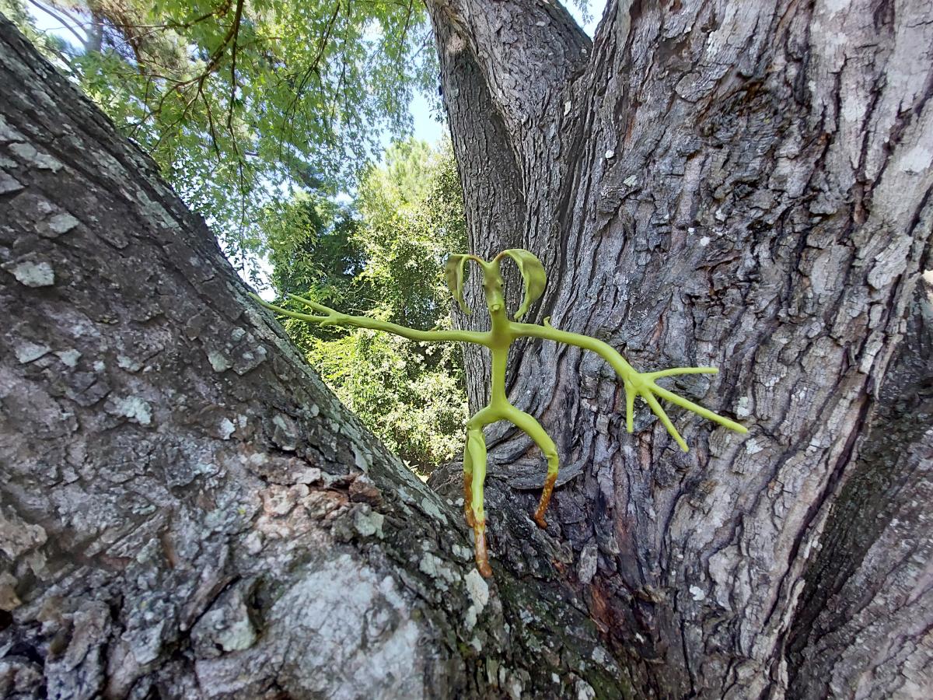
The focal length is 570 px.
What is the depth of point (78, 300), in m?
0.230
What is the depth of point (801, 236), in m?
0.323
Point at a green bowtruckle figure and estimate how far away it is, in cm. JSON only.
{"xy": [499, 360], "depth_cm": 29.5}
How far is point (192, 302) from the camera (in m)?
0.257
